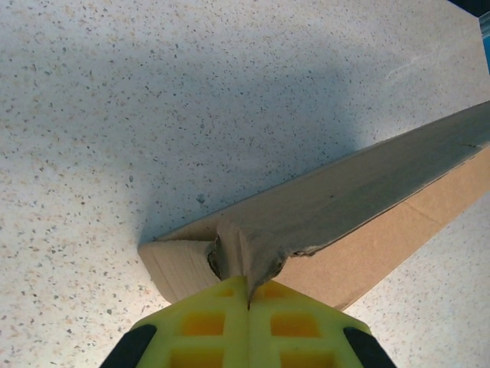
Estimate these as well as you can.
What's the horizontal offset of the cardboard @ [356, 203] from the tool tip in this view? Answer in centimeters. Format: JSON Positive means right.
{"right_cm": 4.2}
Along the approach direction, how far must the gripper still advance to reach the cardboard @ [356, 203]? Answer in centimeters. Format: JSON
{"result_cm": 3.5}
